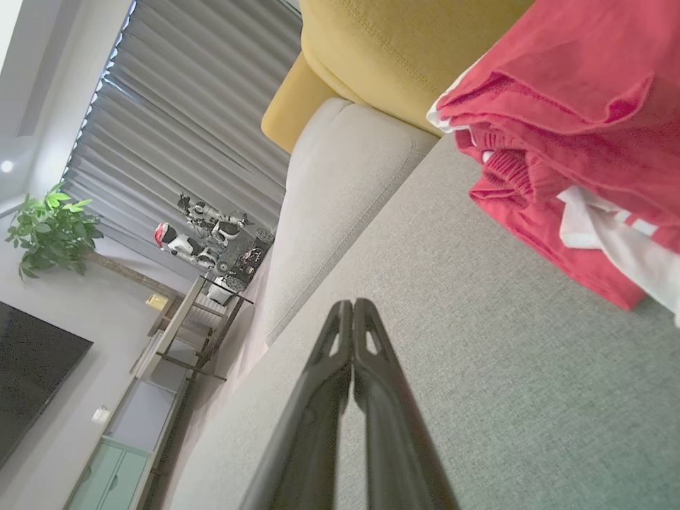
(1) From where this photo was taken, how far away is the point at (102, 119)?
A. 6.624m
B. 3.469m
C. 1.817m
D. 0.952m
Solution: B
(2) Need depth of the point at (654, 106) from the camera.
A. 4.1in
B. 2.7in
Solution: A
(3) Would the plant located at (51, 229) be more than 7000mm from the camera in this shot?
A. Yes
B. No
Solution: B
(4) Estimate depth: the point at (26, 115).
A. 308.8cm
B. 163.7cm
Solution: A
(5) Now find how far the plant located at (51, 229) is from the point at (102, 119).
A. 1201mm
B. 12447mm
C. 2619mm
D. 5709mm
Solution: A
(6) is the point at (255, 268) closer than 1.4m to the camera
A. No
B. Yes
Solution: A
